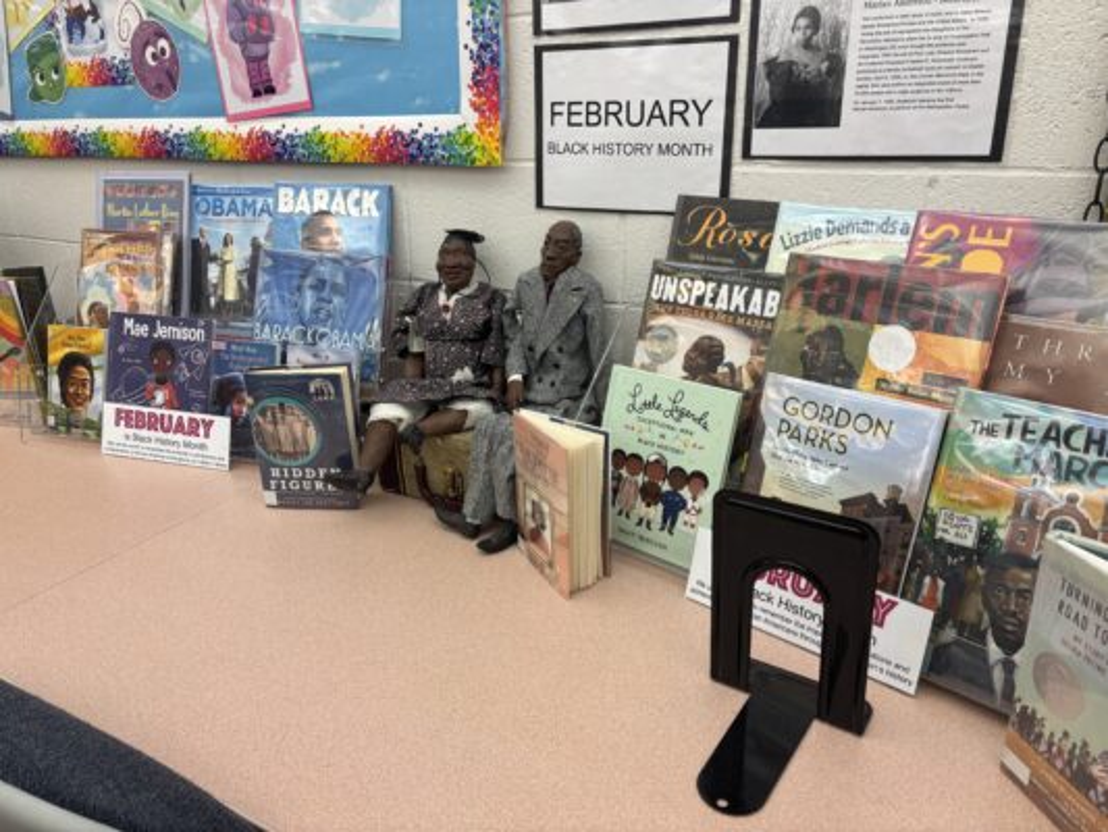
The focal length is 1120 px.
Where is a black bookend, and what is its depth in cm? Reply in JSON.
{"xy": [776, 687], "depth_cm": 106.4}
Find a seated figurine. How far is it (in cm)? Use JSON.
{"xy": [437, 362], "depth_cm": 148.7}
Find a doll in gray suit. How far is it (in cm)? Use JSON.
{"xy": [535, 377], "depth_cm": 144.2}
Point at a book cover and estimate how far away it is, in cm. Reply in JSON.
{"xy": [886, 327], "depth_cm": 114.8}
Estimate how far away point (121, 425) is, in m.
1.58
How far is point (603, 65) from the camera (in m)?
1.38
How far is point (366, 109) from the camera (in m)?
1.56
